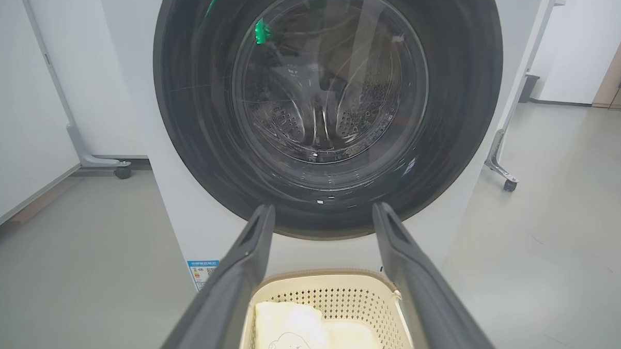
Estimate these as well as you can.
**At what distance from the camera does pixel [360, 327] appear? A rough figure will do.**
51 centimeters.

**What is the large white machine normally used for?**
Washing clothes

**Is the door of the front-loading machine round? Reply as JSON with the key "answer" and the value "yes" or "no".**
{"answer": "yes"}

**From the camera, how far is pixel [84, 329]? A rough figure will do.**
51 centimeters.

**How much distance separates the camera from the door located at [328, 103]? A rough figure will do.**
43 centimeters.

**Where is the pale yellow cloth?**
In the basket

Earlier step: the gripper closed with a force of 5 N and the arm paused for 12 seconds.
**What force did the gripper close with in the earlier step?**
The gripper closed with a force of 5 N.

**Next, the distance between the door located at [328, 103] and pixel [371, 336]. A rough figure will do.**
47 centimeters.

